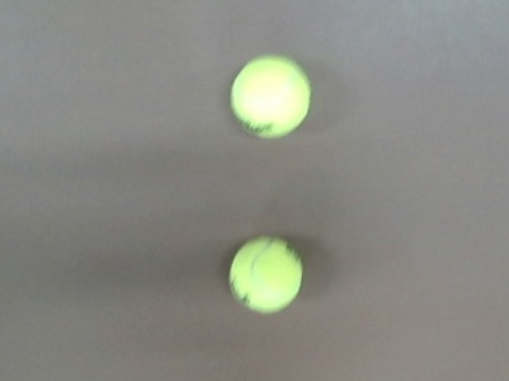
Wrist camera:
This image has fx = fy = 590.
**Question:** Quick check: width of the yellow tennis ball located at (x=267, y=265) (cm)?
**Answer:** ~7.0 cm

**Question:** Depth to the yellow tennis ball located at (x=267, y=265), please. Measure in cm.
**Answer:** ~54.3 cm

